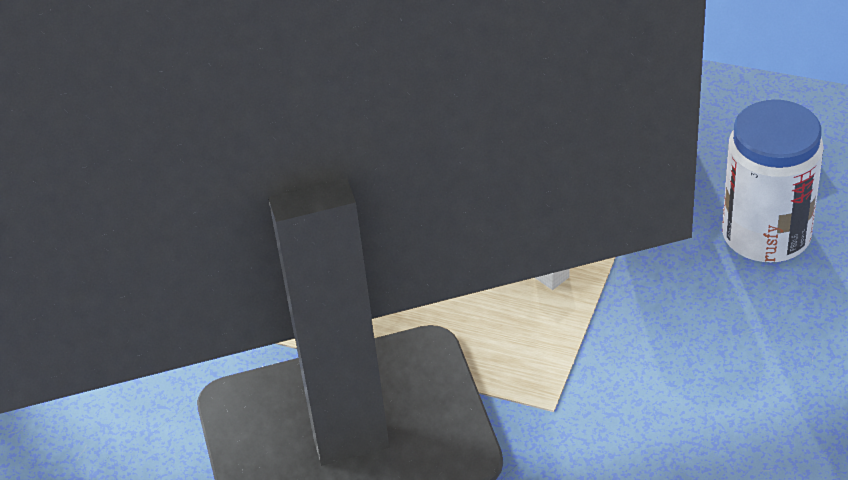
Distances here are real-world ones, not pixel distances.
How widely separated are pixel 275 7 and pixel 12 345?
322mm

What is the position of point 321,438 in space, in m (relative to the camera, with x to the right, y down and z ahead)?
(-0.078, 0.152, 1.314)

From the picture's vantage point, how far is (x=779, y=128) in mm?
1400

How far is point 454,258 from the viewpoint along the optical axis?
125.5 cm

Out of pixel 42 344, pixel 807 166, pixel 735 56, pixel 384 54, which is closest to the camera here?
pixel 384 54

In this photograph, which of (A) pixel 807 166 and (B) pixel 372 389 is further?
(A) pixel 807 166

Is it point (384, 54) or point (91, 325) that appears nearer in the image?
point (384, 54)

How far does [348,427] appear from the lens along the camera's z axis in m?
1.314

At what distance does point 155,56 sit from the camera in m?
1.057

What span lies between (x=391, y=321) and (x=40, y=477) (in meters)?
0.313

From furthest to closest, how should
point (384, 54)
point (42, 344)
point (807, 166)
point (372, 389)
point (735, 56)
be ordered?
point (735, 56) > point (807, 166) > point (372, 389) > point (42, 344) > point (384, 54)

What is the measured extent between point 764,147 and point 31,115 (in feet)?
1.999

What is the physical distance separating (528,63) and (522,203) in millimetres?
129

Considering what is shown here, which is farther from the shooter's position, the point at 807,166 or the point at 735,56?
the point at 735,56

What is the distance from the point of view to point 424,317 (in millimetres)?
1451

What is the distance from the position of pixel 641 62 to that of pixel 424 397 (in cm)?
35.4

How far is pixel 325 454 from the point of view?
1329mm

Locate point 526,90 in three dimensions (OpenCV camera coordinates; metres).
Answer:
(0.069, -0.101, 1.160)

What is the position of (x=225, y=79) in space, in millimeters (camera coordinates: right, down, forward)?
(-125, -101, 1084)

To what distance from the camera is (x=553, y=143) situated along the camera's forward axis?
1.202 m

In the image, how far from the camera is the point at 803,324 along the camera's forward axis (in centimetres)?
141.9

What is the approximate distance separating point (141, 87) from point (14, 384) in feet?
0.898

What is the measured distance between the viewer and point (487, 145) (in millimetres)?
1186
